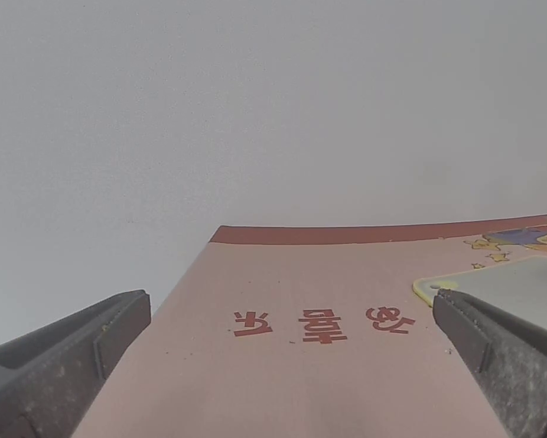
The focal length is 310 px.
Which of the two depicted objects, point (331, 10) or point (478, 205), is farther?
point (478, 205)

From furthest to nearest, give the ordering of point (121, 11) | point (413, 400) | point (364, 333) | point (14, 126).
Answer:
point (14, 126), point (121, 11), point (364, 333), point (413, 400)

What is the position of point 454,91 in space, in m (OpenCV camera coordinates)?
(0.401, -0.263, 0.570)

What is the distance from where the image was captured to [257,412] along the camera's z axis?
19.4 cm

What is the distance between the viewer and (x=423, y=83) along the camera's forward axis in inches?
22.38

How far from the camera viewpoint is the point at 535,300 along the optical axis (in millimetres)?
281

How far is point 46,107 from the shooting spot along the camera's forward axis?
1.911 ft

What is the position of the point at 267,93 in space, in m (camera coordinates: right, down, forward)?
(-0.013, -0.246, 0.575)

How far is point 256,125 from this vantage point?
59.1 centimetres

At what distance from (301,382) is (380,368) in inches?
2.45

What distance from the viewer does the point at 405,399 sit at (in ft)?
0.64

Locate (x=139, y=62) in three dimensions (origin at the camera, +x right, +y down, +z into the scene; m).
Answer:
(-0.283, -0.311, 0.550)

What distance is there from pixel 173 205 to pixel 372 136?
439mm

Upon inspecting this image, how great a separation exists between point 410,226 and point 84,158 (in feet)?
2.37

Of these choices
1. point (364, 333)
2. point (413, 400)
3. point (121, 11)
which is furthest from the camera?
point (121, 11)

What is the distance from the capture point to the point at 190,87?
567 mm

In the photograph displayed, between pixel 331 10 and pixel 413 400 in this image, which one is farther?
pixel 331 10

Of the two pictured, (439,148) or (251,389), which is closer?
(251,389)

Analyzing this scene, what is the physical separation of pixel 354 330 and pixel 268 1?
0.59m

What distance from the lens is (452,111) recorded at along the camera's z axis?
582mm

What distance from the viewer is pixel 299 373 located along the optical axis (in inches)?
9.16

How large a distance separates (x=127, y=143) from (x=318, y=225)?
43.6cm

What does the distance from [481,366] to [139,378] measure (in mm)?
224
